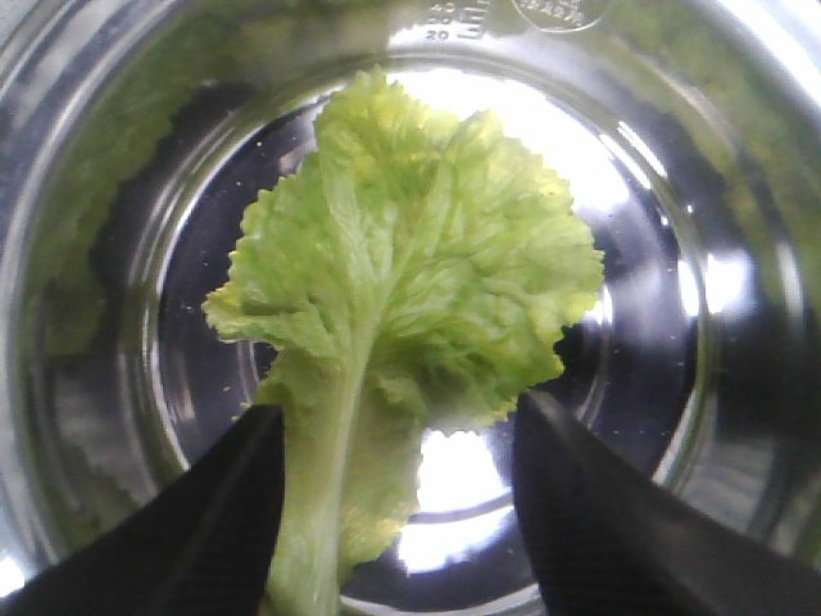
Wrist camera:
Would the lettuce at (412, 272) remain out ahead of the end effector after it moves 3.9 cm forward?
Yes.

